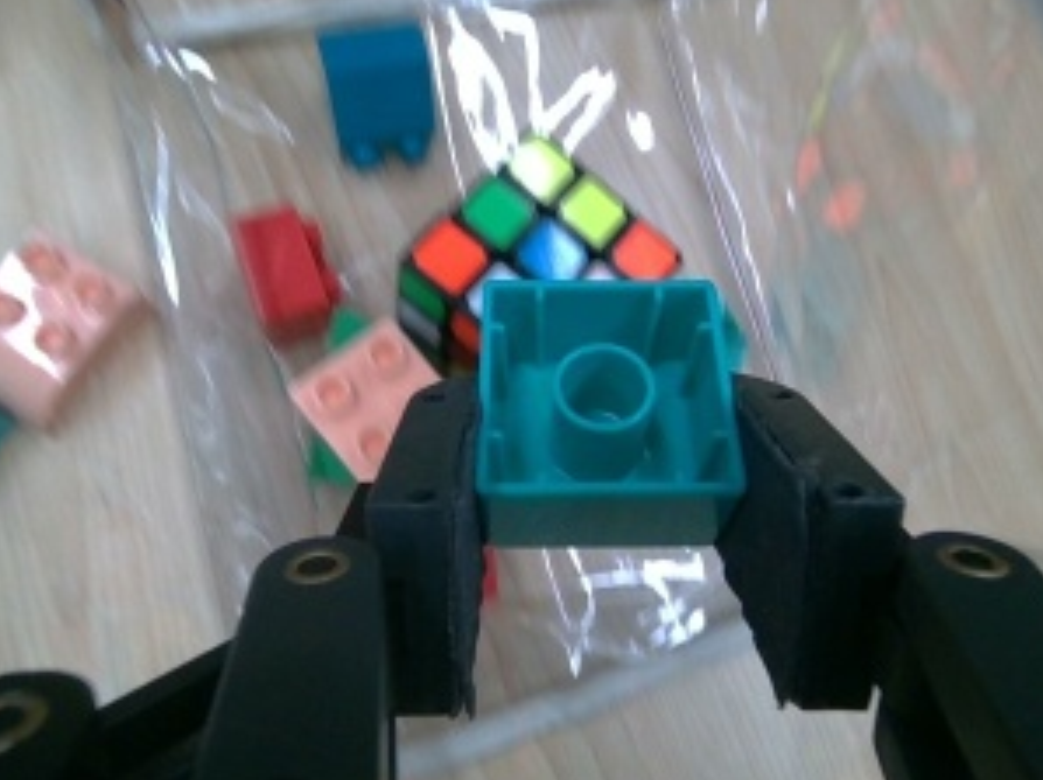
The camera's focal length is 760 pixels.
can see the blue brick	Yes.
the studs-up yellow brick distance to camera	Not found.
colour cube (x, y)	(x=540, y=225)
pixel of the pink brick	(x=355, y=396)
red brick (x, y)	(x=285, y=274)
